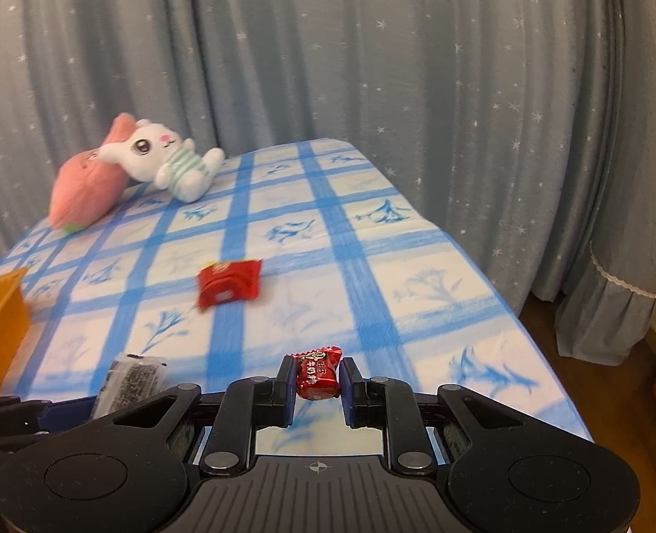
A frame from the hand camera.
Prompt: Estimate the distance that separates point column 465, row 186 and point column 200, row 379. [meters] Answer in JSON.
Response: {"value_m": 0.939}

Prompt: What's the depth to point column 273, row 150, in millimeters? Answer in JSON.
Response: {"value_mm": 648}

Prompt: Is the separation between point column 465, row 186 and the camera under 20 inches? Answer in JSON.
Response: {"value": false}

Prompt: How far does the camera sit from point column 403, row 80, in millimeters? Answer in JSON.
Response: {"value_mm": 654}

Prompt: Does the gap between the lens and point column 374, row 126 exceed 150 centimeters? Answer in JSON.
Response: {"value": false}

